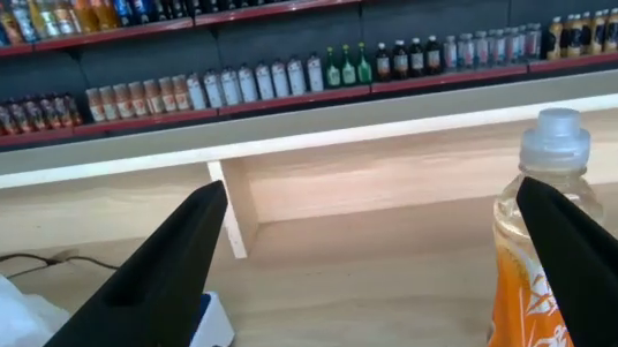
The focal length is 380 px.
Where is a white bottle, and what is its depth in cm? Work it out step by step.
Location: (277, 67)
Edges: (277, 59), (283, 96)
Span in the image = √((283 − 277)² + (96 − 59)²) = 37 px
Real span ≈ 18.7 cm
Distance = focal length × real span / span in the image = 380 × 18.7 / 37 = 192.1 cm
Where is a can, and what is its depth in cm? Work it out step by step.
Location: (155, 102)
Edges: (149, 80), (157, 113)
Span in the image = √((157 − 149)² + (113 − 80)²) = 34 px
Real span ≈ 15.9 cm
Distance = focal length × real span / span in the image = 380 × 15.9 / 34 = 177.7 cm
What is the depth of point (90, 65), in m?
1.970
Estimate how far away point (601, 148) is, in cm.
53.7
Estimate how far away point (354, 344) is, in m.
0.369
